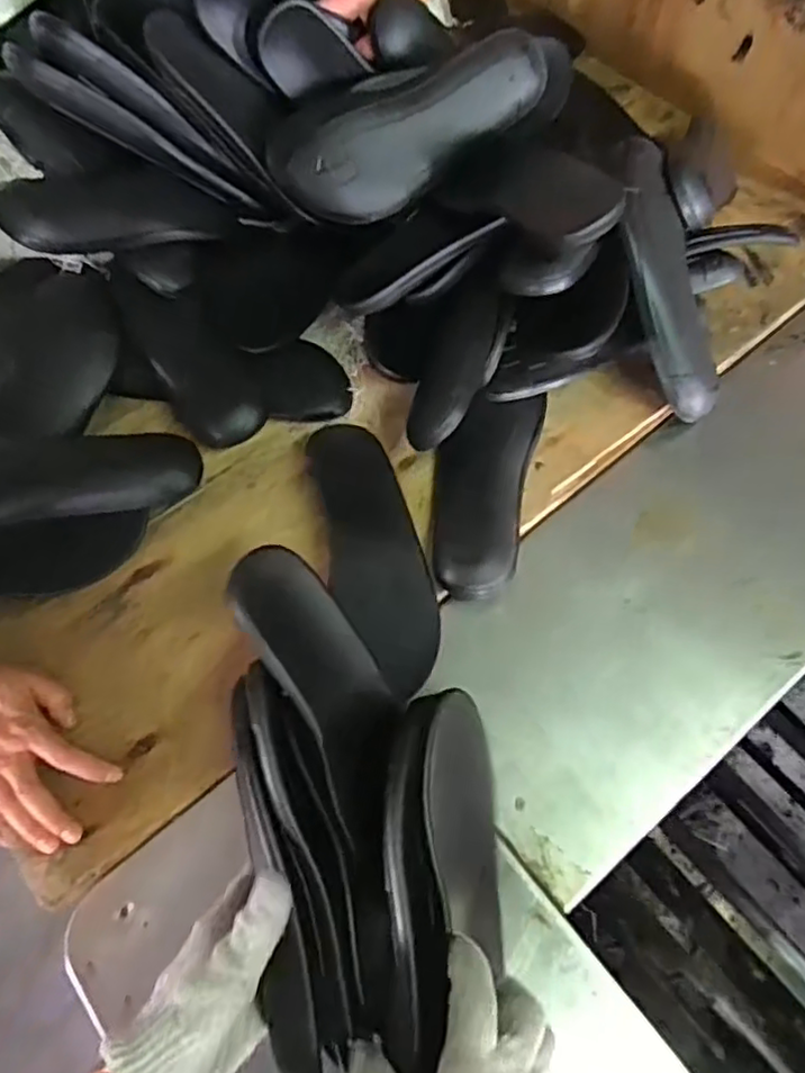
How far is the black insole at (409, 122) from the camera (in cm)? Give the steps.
Opposite edges: (278, 187), (547, 80)
Actual size ≈ 27.5 cm
Apparent size = √((547 − 278)² + (187 − 80)²) = 289 px
Focal length ≈ 700 px
Distance from the camera = focal length × actual size ÷ apparent size = 700 × 27.5 ÷ 289 = 66.6 cm
